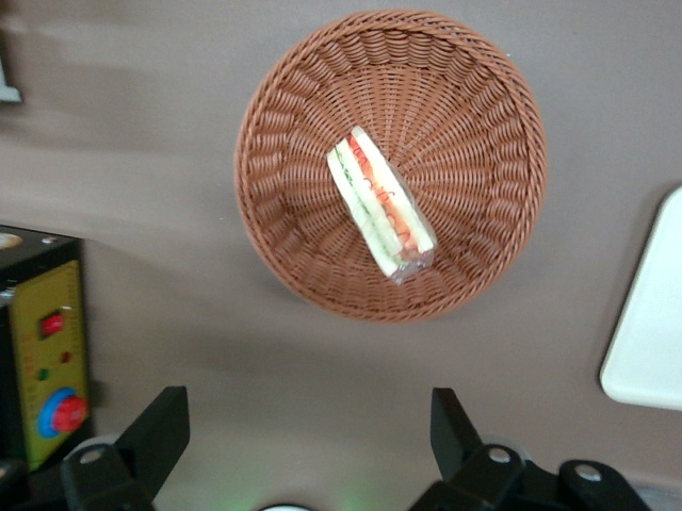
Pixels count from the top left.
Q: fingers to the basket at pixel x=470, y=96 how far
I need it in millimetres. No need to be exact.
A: 344mm
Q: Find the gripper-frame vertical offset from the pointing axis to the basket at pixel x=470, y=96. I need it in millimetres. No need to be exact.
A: up 170mm
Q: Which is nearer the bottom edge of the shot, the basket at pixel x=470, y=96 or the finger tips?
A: the finger tips
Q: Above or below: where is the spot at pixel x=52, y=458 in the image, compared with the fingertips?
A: below
